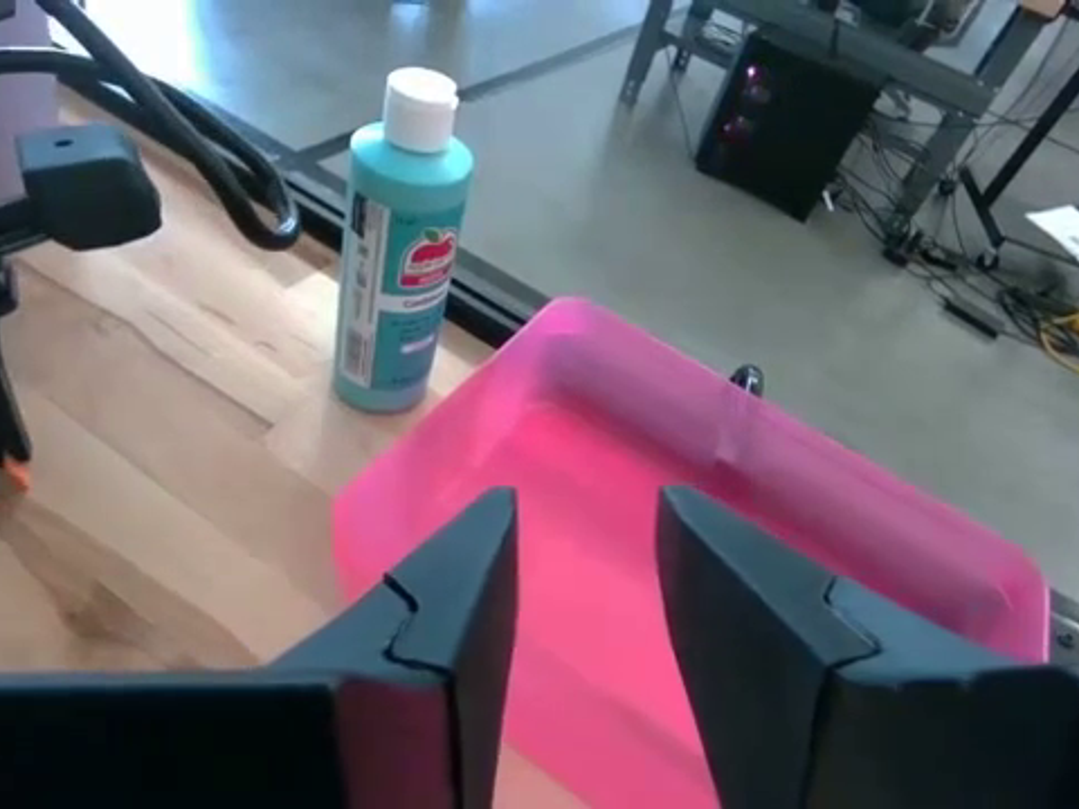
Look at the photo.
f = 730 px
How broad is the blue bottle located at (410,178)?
Something like 2 inches.
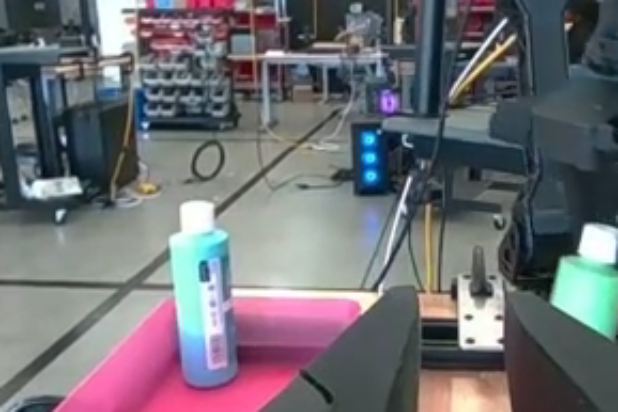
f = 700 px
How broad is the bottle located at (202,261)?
Something like 2 inches.
